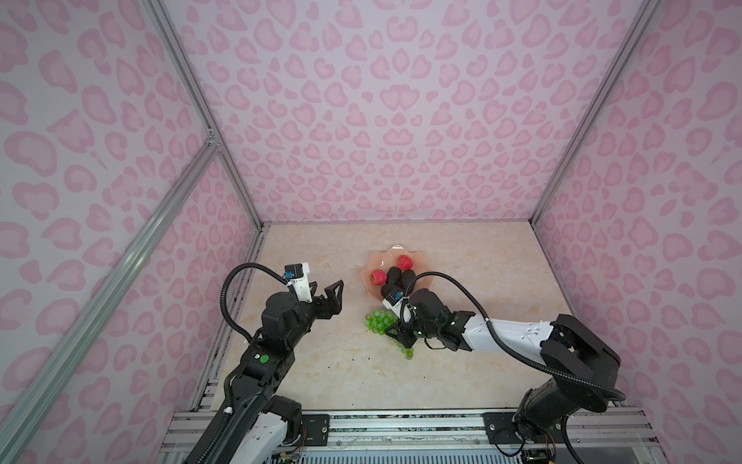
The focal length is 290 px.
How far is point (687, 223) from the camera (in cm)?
66.1
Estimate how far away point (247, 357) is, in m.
0.537
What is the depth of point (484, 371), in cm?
85.0
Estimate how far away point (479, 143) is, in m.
0.999
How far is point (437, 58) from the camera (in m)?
0.812
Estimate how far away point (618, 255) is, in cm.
84.6
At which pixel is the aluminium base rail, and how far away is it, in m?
(313, 437), 0.734 m
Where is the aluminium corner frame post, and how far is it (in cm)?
(163, 23), 71.3 cm
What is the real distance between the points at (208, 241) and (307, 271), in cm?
49.4
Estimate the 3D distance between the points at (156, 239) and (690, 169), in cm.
123.7
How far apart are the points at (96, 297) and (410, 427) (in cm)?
76.3
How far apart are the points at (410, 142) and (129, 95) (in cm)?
75.2
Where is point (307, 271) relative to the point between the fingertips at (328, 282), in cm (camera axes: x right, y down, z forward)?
-3.2, -3.7, -9.3
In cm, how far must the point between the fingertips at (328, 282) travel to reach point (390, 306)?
17.7
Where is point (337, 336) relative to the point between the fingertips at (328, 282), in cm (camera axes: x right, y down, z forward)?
-0.3, 19.0, 16.6
